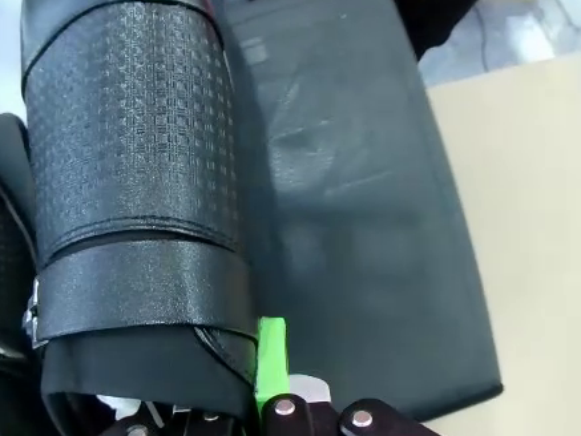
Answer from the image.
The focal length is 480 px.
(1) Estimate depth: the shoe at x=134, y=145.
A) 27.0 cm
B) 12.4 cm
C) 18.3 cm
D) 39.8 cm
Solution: B) 12.4 cm
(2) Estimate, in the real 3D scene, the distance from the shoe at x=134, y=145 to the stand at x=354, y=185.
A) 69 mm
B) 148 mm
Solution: B) 148 mm
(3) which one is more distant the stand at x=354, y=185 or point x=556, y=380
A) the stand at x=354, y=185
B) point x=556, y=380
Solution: B) point x=556, y=380
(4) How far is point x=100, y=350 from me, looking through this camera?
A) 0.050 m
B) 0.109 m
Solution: B) 0.109 m
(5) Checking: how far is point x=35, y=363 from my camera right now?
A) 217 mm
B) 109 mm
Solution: A) 217 mm
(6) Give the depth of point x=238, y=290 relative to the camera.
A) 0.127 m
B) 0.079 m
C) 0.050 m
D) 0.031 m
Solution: A) 0.127 m
